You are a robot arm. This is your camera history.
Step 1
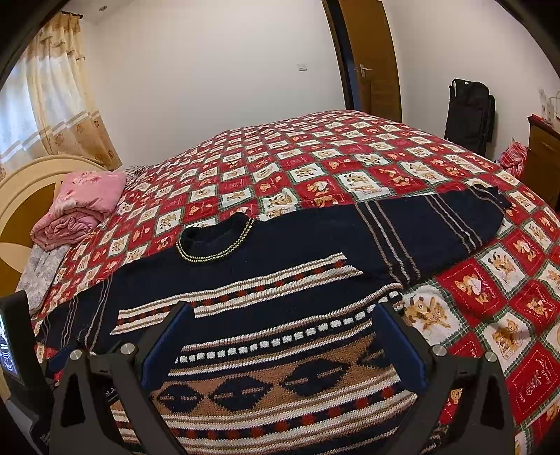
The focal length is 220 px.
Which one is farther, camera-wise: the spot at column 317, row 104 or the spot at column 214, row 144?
the spot at column 317, row 104
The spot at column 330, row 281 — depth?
25.7 centimeters
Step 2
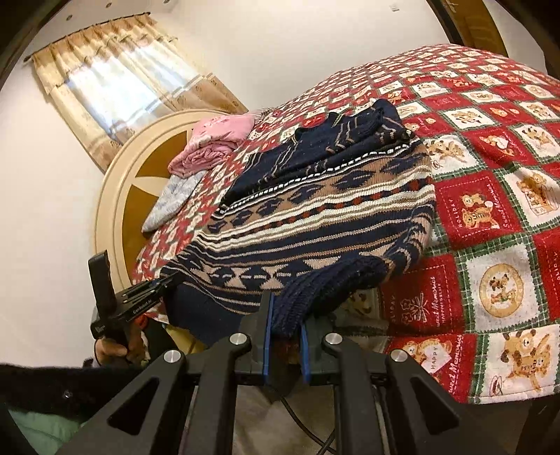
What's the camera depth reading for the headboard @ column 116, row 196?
92.7 centimeters
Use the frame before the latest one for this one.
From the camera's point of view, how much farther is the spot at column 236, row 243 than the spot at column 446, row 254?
11.2 centimeters
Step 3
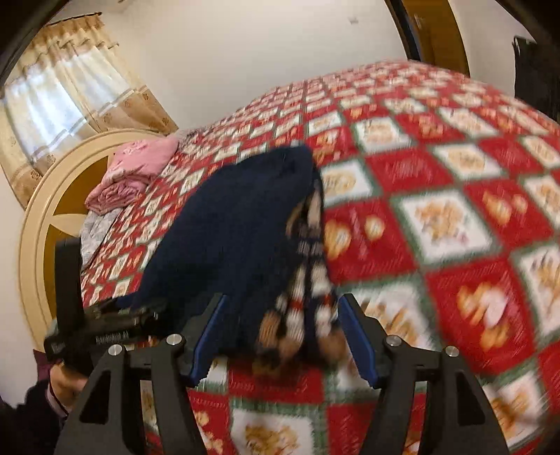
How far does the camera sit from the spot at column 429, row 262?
14.9 centimeters
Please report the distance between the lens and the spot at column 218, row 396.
15.6 centimeters
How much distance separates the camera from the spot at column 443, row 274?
13.6 centimeters
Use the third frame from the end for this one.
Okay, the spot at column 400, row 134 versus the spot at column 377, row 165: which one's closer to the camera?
the spot at column 377, row 165
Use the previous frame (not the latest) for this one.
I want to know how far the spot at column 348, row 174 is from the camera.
29.7 centimeters
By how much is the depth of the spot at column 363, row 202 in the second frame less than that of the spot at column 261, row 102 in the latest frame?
79.3 centimeters
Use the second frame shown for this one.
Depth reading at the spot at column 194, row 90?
146.7 centimeters
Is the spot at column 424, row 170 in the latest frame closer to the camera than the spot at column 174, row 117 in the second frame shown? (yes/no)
yes
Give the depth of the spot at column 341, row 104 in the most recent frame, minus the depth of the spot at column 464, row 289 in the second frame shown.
31.9 centimeters
